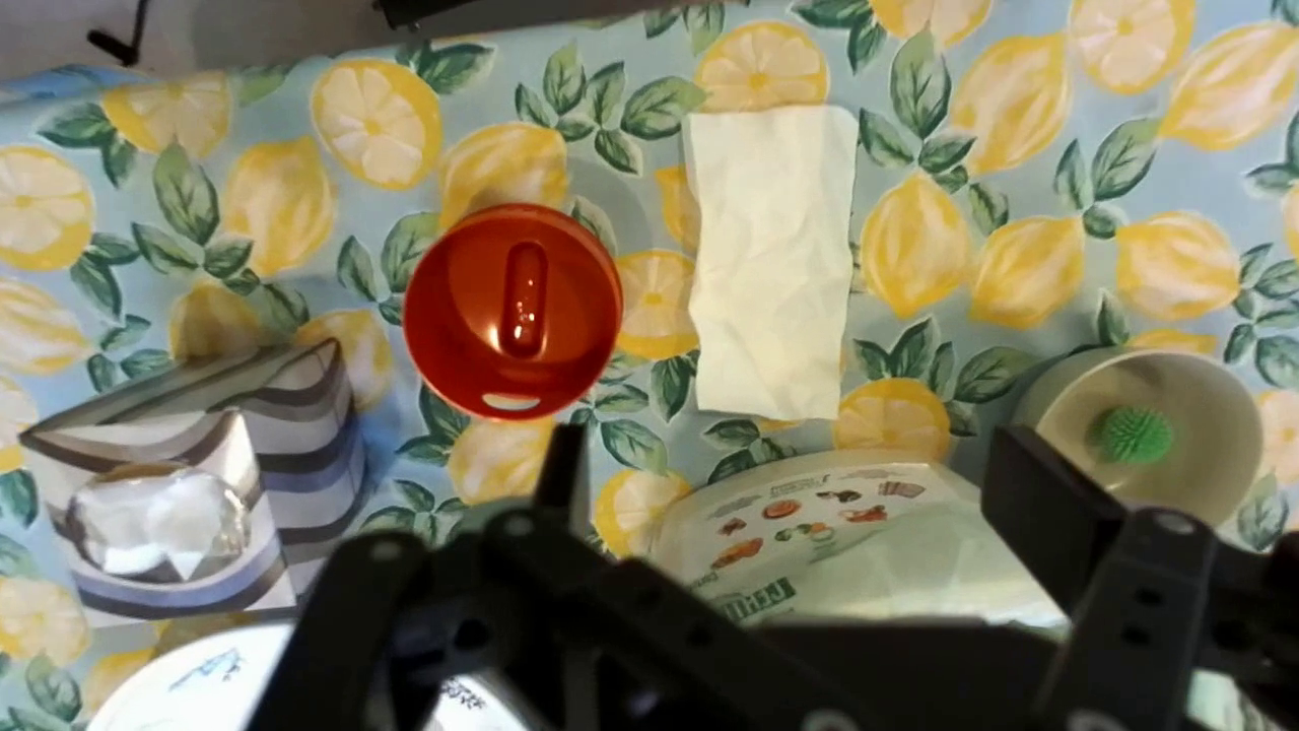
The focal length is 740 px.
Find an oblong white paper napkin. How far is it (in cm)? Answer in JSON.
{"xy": [774, 264], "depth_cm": 44.8}
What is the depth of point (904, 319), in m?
0.487
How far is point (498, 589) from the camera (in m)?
0.110
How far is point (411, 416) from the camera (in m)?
0.496
